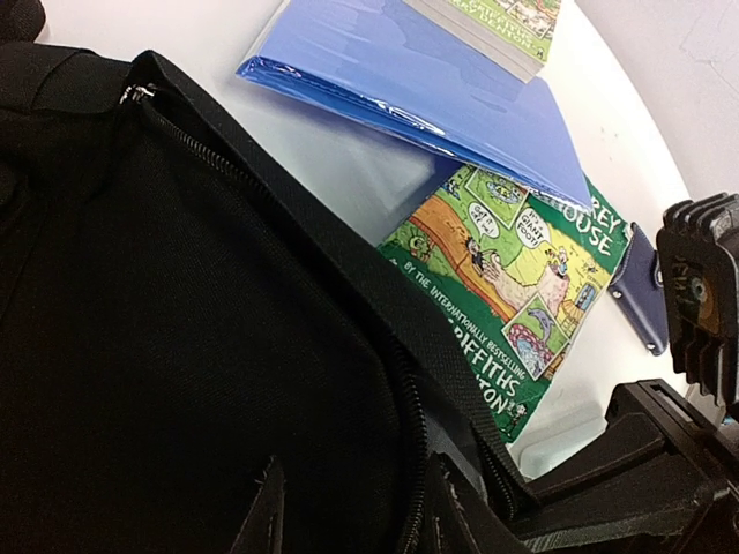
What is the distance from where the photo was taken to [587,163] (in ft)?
1.01

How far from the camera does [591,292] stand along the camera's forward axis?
0.23m

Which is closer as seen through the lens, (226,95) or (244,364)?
(244,364)

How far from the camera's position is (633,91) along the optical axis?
38.5cm

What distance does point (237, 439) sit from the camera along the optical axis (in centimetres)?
13.9

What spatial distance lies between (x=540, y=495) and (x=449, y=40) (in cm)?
29.9

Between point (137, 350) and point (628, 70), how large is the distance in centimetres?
59.9

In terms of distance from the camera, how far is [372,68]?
0.20 metres

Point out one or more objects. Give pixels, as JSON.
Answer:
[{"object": "zipper", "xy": [415, 441]}]

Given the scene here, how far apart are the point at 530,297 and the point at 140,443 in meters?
0.22

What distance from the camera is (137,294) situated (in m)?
0.15

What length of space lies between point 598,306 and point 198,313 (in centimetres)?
28.8

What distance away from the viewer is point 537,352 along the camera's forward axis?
8.34 inches

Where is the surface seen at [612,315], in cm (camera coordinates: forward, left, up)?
(28.2, -21.2, -3.8)

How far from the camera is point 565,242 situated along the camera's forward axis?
23.8 cm

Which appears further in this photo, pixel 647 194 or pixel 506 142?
pixel 647 194

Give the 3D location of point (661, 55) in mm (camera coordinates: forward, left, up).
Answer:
(353, -392, 278)
